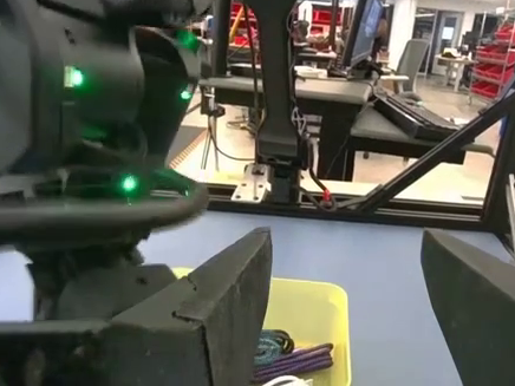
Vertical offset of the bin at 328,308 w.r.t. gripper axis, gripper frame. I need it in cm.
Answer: The bin at 328,308 is 19.5 cm down.
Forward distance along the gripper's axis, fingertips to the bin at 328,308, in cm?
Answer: About 21.3 cm, forward only.
